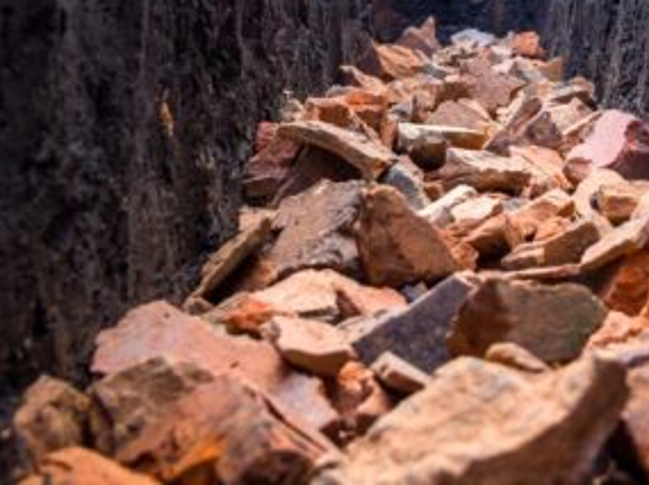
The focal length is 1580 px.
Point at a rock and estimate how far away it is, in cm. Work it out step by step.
Position in the image: (212, 358)
Edges: (108, 329), (333, 410)
Apparent size = sqrt((333 - 108)^2 + (410 - 329)^2) = 239 px
True size: about 12.0 cm
Distance = focal length * true size / apparent size = 1580 * 12.0 / 239 = 79.3 cm
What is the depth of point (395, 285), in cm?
98.1
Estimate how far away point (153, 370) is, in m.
0.734
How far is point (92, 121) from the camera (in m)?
0.791
